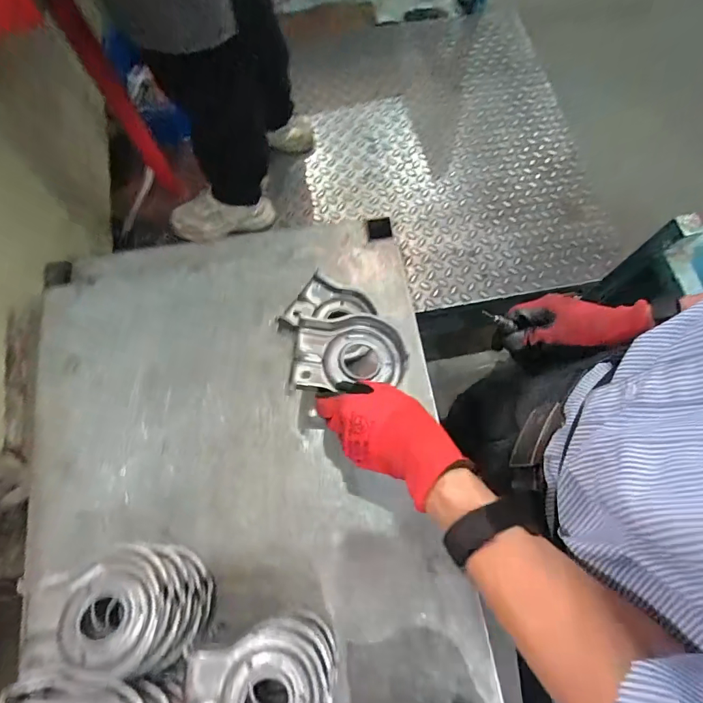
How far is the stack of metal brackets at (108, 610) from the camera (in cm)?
44.7
